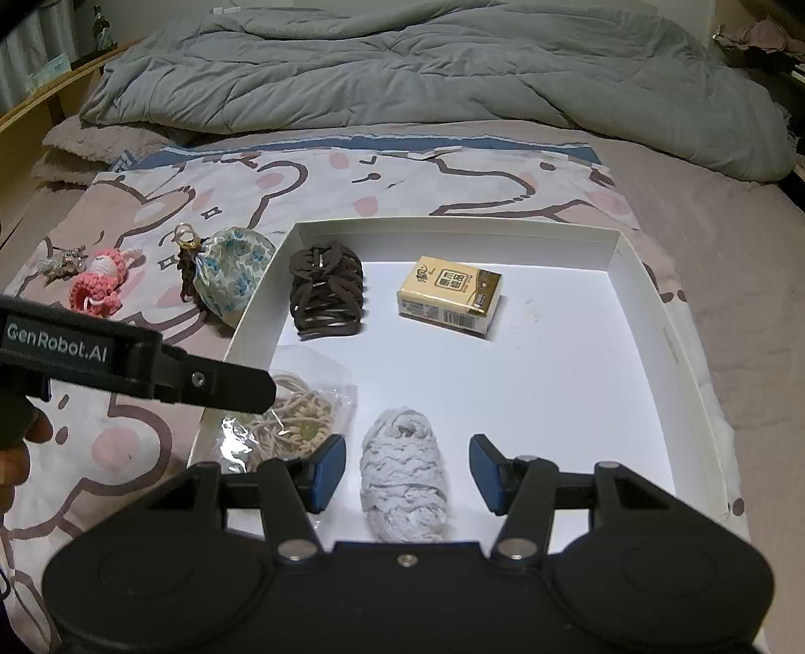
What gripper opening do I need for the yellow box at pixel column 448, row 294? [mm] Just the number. 76
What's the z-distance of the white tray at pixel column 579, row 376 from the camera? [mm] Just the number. 270
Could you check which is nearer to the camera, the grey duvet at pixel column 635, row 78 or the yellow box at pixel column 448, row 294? yellow box
